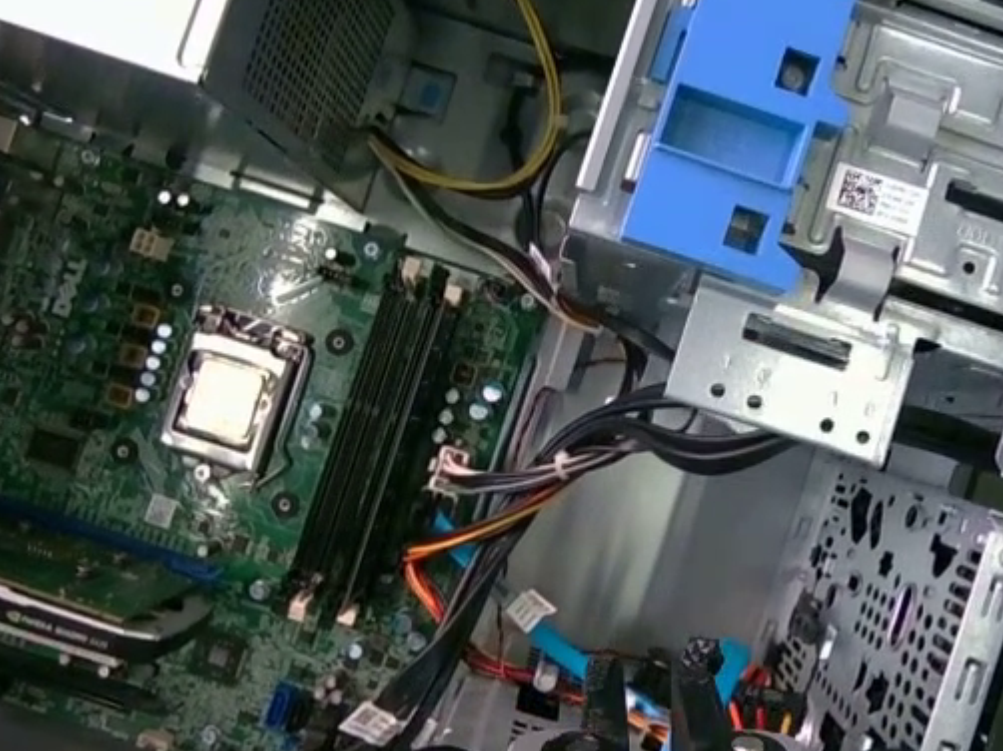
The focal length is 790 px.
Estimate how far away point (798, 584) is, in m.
0.36
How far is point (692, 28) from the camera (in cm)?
19.9
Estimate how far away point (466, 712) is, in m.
0.26
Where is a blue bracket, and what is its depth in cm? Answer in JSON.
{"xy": [752, 98], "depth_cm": 19.8}
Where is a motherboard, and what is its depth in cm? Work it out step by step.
Pixel: (218, 382)
Edge pixels: (107, 731), (263, 198)
Size in pixels = √((263 - 107)² + (731 - 198)²) = 555 px
True size ≈ 24.3 cm
Distance = focal length · true size / size in pixels = 790 · 24.3 / 555 = 34.6 cm
